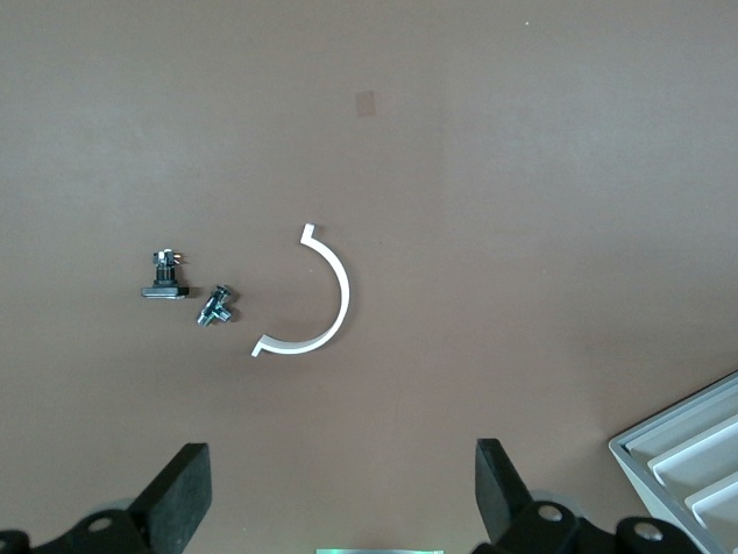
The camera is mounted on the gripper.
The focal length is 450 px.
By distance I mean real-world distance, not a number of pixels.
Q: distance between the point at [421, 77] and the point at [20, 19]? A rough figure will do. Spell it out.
Fifty-one centimetres.
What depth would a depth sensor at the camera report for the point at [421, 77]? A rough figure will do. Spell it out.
Fifty-five centimetres.
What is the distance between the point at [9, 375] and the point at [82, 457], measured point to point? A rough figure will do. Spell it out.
Sixteen centimetres.
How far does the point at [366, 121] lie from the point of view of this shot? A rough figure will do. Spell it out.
Fifty-seven centimetres.
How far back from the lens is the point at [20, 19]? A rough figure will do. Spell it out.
Fifty-seven centimetres.
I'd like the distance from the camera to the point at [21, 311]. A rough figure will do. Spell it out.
Sixty-four centimetres.
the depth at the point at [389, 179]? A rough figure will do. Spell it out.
Fifty-eight centimetres.
